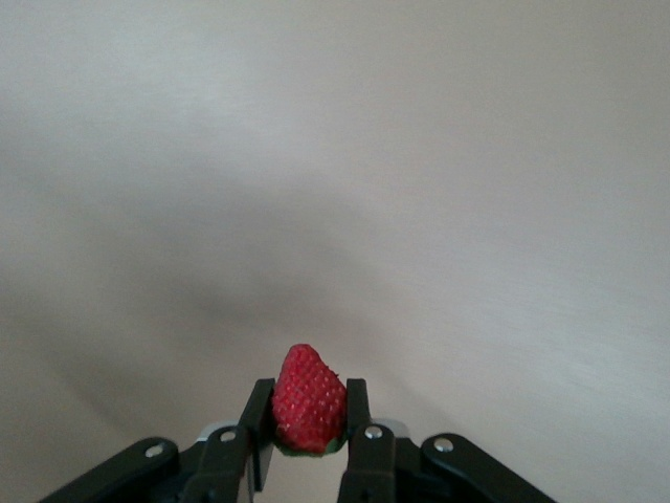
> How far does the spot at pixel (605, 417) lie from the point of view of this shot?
23 centimetres
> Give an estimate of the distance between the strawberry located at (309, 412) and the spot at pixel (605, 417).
20 centimetres
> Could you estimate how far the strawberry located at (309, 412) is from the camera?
13 centimetres
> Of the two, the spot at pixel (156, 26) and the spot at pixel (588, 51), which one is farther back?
The spot at pixel (156, 26)
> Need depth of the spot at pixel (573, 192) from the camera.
23 centimetres
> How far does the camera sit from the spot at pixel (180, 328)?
27 centimetres
